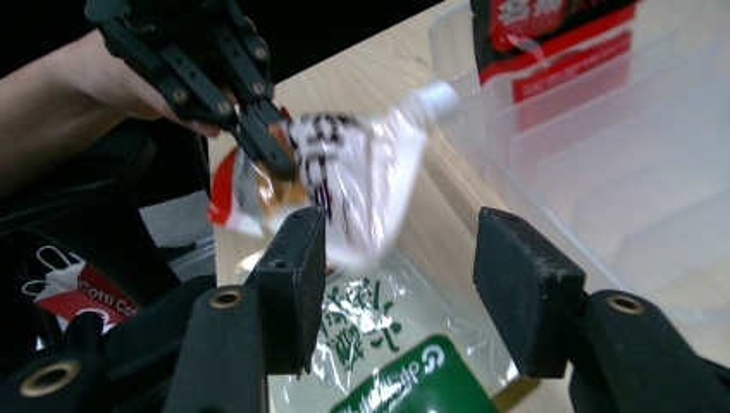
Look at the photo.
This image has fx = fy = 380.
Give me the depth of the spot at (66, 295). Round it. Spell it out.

One hundred centimetres.

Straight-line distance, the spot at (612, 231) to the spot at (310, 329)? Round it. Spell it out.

Nineteen centimetres.

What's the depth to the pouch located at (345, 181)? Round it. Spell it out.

Sixteen centimetres.

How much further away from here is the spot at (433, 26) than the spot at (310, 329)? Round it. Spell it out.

Eighteen centimetres.

